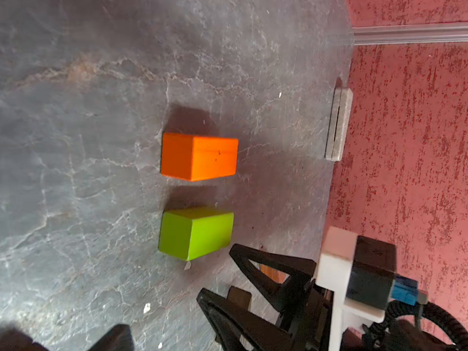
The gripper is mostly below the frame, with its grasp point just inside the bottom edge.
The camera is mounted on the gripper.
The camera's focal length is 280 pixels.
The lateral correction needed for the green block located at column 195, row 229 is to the left.
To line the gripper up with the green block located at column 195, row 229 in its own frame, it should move 4.9 cm to the left and 4.0 cm down.
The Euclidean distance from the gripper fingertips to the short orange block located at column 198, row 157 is 13.0 cm.
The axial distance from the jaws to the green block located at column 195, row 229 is 10.8 cm.
